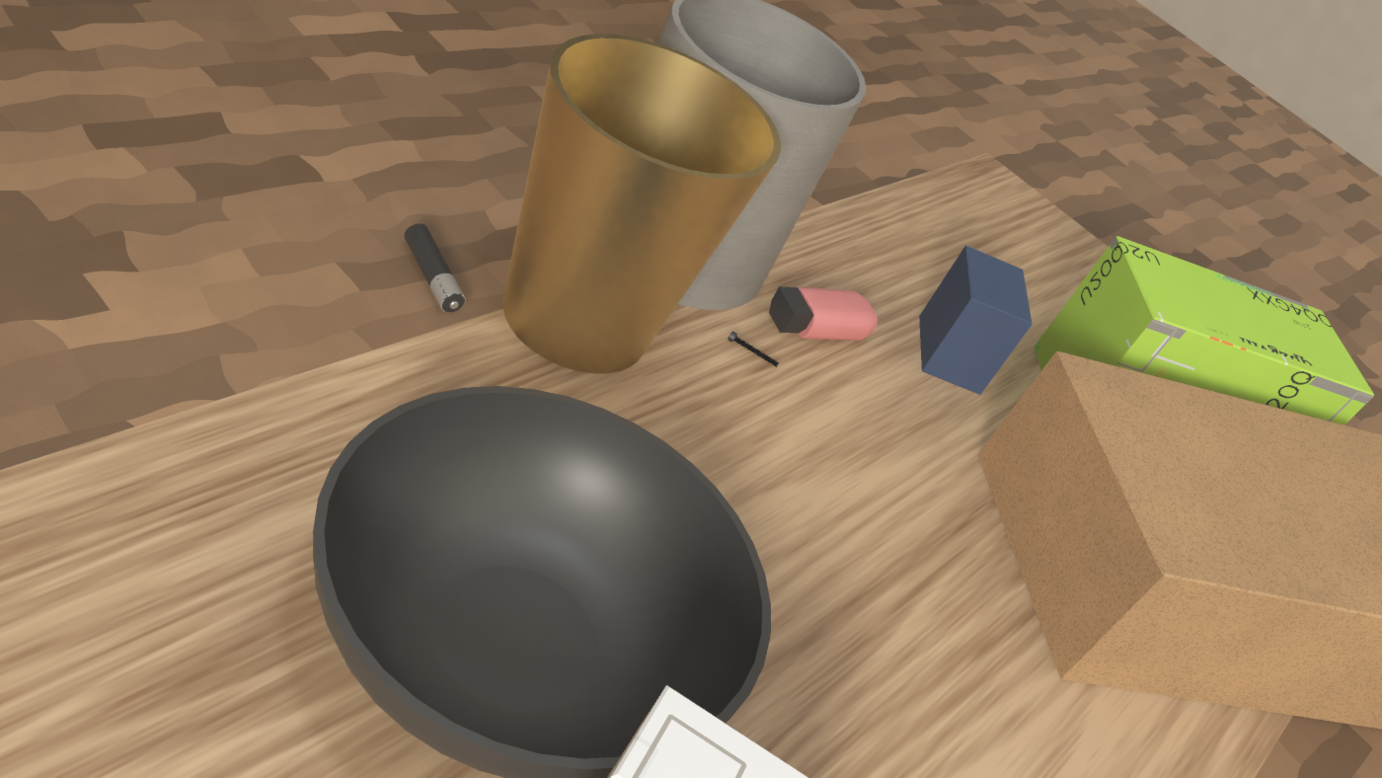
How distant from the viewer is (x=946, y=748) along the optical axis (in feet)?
1.413

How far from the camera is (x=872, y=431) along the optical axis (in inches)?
21.52

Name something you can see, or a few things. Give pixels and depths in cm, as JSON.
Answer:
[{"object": "bowl", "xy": [533, 579], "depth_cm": 41.0}, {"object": "cup", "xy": [624, 203], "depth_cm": 43.6}]

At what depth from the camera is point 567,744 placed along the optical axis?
36.6cm

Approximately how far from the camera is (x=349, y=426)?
1.422ft

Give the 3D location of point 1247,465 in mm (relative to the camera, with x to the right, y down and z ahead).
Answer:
(230, 32, 513)

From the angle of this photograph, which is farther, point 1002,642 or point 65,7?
point 65,7

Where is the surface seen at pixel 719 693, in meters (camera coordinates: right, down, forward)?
(0.008, 0.091, 0.370)

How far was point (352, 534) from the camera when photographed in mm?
373

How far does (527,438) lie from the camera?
0.419 metres

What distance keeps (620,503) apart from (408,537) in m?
0.073

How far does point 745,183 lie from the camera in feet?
1.449

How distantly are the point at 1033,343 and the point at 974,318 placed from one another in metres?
0.098

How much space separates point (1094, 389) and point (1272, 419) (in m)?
0.102

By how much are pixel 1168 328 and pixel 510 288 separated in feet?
0.969

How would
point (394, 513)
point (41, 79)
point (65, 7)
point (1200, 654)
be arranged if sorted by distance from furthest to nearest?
1. point (65, 7)
2. point (41, 79)
3. point (1200, 654)
4. point (394, 513)

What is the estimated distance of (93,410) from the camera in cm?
39.8

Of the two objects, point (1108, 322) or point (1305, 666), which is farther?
point (1108, 322)
